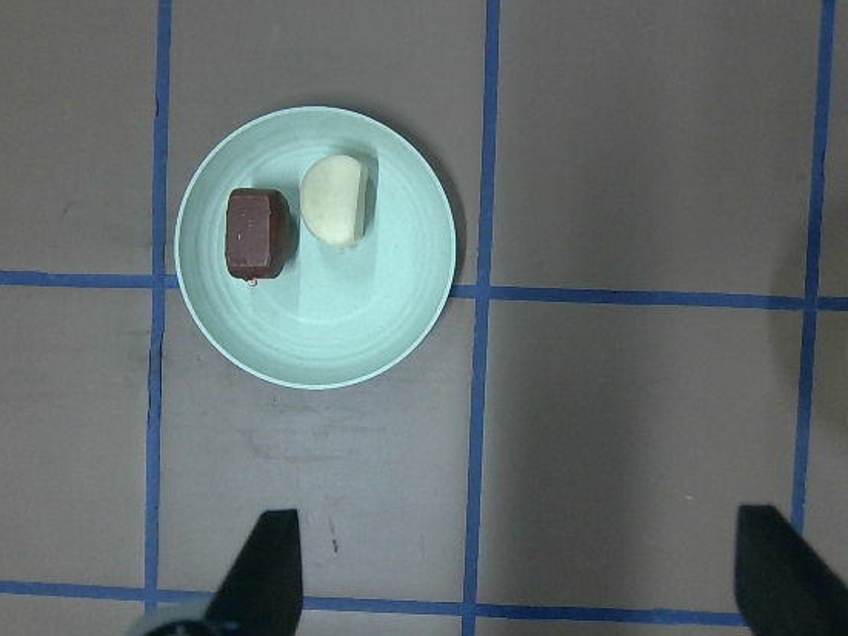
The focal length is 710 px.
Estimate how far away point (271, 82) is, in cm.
52.8
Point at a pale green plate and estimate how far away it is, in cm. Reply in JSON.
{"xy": [347, 311], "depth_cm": 52.7}
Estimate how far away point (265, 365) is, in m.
0.515
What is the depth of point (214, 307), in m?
0.518
